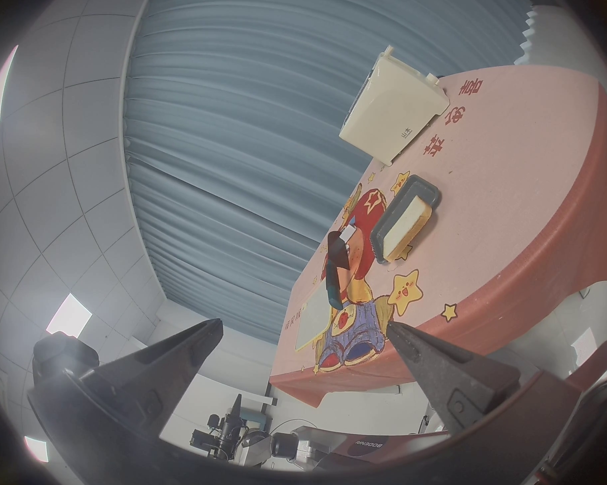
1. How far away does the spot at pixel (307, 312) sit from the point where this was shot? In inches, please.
23 inches
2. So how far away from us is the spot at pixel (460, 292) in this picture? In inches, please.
5 inches
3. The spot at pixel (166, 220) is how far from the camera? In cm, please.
161 centimeters
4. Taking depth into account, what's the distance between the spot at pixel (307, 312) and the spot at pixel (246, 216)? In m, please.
1.03 meters
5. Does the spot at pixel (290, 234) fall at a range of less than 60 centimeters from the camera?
no
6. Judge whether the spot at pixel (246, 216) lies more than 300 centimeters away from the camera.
no
